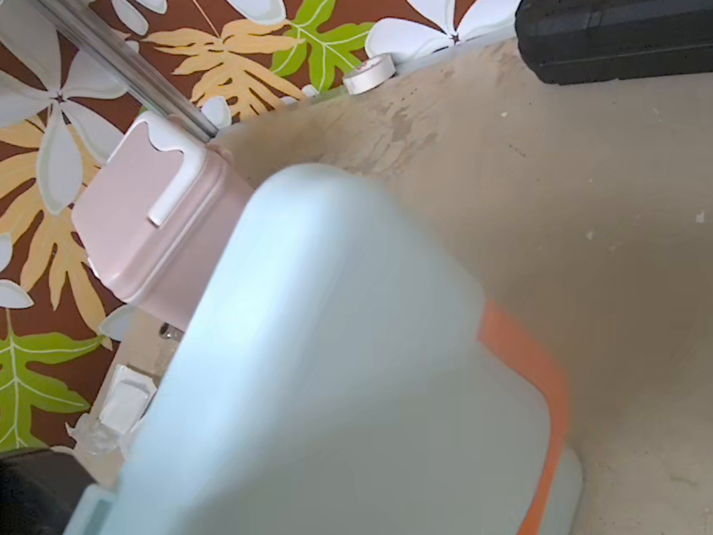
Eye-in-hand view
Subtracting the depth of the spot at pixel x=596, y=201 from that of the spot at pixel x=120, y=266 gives 9 centimetres.
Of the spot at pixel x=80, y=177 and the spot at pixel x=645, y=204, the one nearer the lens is the spot at pixel x=645, y=204.
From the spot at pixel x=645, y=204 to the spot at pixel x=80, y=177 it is 74 centimetres.
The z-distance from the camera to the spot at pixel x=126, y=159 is 63 centimetres.
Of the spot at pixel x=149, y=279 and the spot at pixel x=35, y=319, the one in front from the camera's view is the spot at pixel x=149, y=279.
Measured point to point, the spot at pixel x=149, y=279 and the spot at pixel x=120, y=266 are 3 centimetres apart.
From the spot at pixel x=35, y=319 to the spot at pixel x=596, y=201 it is 70 centimetres.
